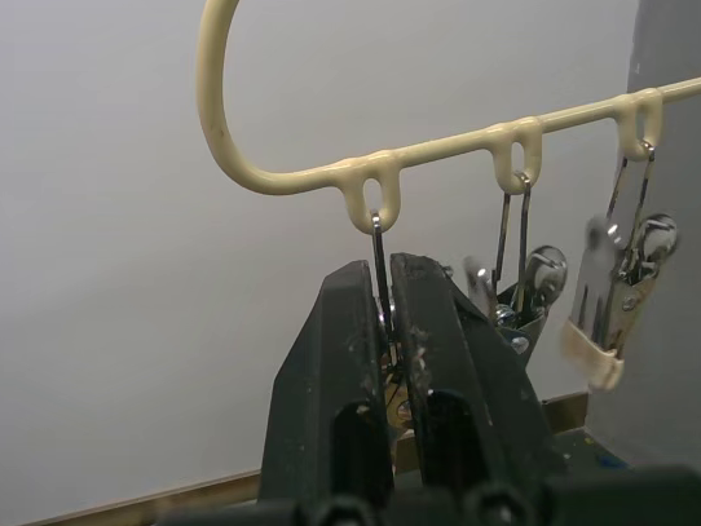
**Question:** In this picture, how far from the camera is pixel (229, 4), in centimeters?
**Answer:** Looks like 10.1 centimeters.

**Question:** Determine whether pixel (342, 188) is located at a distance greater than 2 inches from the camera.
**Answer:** yes

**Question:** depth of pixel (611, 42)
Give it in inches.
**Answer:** It's about 28.7 inches away.

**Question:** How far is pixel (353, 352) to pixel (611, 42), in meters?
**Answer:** Just about 0.830 meters.

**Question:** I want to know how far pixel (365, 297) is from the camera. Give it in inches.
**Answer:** Pixel (365, 297) sits about 3.4 inches away.

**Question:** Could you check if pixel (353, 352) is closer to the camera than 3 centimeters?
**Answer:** no

